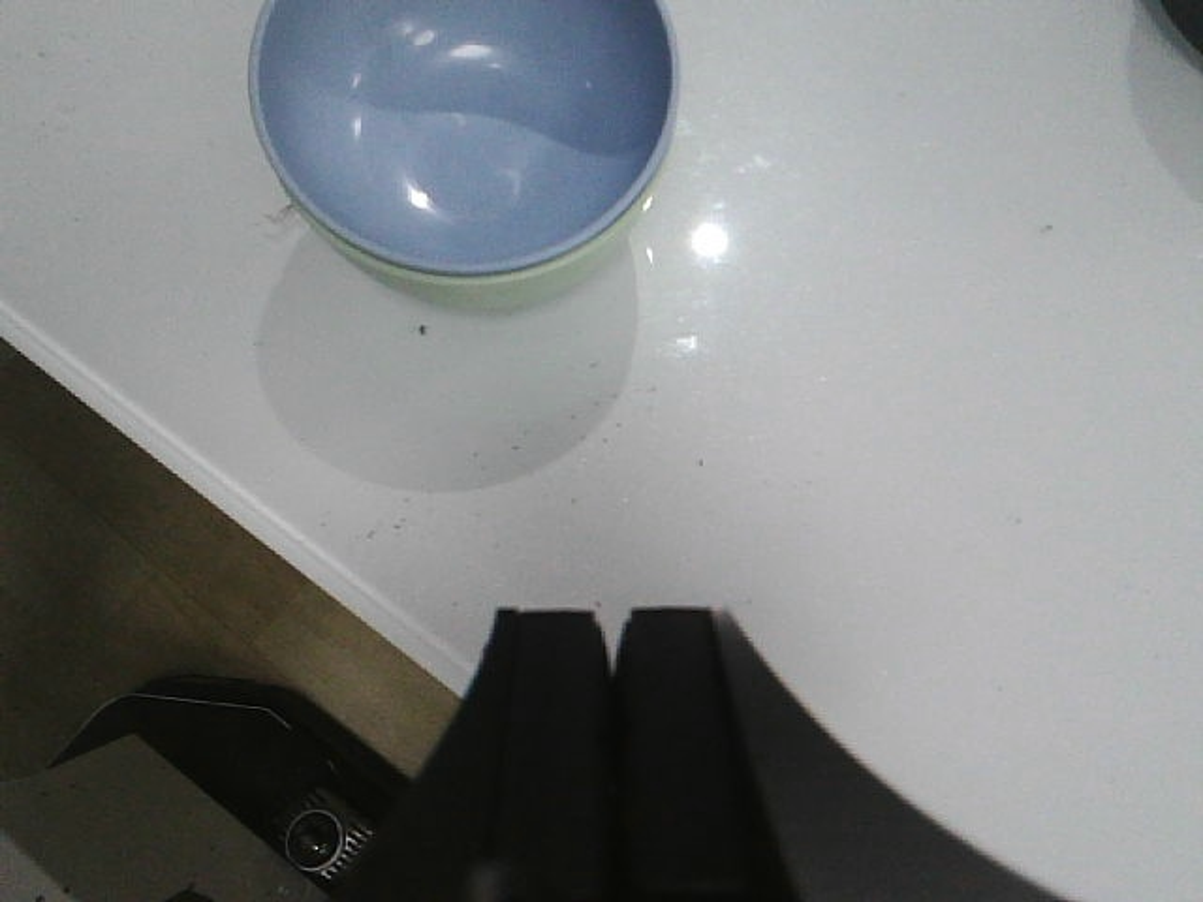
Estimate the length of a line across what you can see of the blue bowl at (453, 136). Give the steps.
True span ≈ 12.8 cm
Edges: (260, 138), (668, 138)
Apparent span = 668 - 260 = 408 px
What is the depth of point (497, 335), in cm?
34.6
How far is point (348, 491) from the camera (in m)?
0.324
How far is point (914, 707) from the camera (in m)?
0.301
